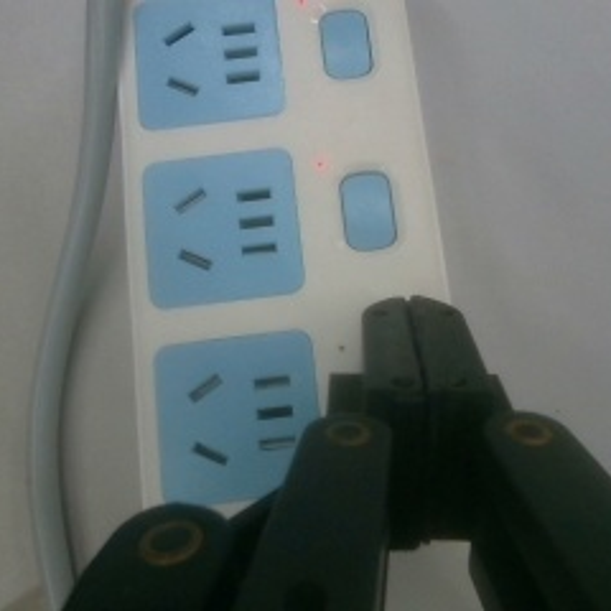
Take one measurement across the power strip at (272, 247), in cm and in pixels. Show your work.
Real size ≈ 6.8 cm
Opposite edges: (130, 256), (438, 237)
Size in pixels = √((438 − 130)² + (256 − 237)²) = 309 px
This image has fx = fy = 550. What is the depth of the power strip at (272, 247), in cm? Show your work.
Distance from the camera = focal length × real size / size in pixels = 550 × 6.8 / 309 = 12.1 cm
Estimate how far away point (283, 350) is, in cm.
11.8
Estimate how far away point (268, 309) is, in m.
0.119
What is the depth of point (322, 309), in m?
0.119
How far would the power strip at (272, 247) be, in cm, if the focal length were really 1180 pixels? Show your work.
Distance from the camera = focal length × real size / size in pixels = 1180 × 6.8 / 309 = 26.0 cm
